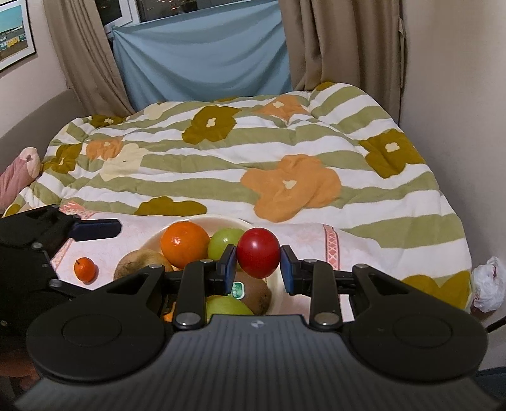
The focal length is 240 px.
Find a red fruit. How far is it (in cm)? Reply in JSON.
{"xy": [258, 252], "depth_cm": 13.2}
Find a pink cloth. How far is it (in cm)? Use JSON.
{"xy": [300, 236], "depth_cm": 30.8}
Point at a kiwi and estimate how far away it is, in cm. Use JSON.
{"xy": [255, 294], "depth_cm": 21.3}
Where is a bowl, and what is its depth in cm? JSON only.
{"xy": [152, 242], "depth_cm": 29.2}
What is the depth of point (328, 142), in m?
0.711
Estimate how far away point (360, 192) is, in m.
0.576
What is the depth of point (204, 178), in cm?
71.5
